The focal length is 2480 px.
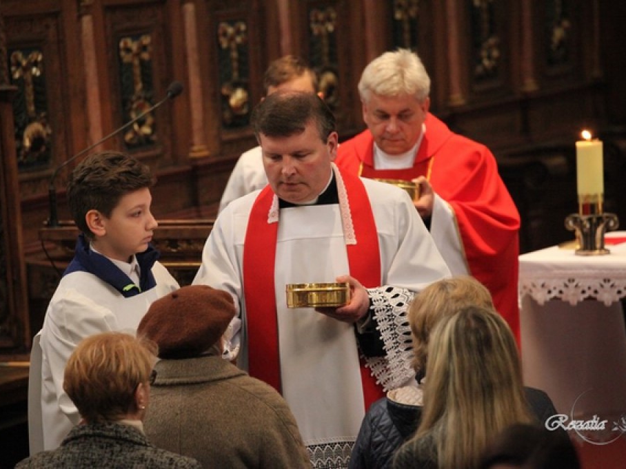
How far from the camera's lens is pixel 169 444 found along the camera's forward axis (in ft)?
19.3

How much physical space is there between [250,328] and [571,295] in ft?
9.65

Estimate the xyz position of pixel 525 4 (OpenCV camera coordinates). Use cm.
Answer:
(200, -217, 2333)

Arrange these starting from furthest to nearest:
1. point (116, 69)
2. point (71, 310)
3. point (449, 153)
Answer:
1. point (116, 69)
2. point (449, 153)
3. point (71, 310)

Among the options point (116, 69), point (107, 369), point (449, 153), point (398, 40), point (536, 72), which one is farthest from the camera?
point (536, 72)

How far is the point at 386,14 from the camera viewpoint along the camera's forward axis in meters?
19.6

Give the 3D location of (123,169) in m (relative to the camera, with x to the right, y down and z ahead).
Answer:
(-0.56, -0.19, 7.26)

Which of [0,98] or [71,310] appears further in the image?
[0,98]

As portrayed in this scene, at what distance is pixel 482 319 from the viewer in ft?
17.6

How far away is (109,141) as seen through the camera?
14685 mm

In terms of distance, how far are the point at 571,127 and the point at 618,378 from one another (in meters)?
13.4

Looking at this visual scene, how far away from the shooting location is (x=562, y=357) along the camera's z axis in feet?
37.4

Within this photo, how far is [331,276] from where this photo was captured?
7717 millimetres

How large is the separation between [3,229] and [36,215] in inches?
124

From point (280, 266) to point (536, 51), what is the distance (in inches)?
634

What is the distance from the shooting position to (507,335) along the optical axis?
5396 mm

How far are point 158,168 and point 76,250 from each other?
8366 millimetres

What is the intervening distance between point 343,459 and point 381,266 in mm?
640

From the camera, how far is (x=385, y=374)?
24.9 ft

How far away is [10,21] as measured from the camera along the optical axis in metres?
13.7

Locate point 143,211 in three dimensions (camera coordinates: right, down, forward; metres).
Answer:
(-0.50, -0.07, 7.36)

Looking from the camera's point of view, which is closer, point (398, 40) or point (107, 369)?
point (107, 369)

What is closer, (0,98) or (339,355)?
(339,355)
